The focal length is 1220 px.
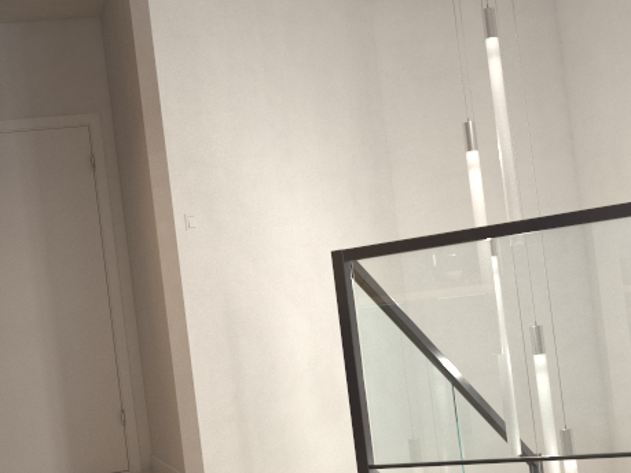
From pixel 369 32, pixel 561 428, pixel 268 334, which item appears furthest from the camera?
pixel 369 32

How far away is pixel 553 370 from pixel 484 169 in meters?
3.37

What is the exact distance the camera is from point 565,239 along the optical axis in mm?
4511

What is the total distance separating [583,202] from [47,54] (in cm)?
345

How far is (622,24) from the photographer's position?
7.20 metres

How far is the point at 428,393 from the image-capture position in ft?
15.7

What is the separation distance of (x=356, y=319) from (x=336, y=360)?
1768 mm

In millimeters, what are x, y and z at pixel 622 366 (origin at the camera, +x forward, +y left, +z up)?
(4397, -1095, -467)

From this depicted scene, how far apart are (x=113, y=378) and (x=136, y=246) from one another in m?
0.91

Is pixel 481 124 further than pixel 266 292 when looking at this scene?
Yes

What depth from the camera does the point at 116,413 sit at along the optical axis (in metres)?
7.06

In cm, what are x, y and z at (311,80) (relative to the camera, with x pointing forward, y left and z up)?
(694, 3, 87)

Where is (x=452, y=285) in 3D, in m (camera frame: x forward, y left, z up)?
(4.74, -0.53, -0.19)

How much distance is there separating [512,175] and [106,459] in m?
2.94

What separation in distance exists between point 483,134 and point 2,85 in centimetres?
297

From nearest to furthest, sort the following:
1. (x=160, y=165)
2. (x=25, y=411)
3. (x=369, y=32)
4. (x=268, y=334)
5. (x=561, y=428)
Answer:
(x=561, y=428) → (x=160, y=165) → (x=268, y=334) → (x=25, y=411) → (x=369, y=32)

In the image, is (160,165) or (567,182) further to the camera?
(567,182)

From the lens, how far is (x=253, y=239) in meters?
6.19

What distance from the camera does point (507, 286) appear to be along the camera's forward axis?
4.62 m

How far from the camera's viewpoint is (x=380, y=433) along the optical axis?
16.1 ft

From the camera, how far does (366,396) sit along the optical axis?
5.01 metres

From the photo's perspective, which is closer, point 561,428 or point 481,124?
point 561,428

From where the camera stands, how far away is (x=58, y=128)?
23.5 ft
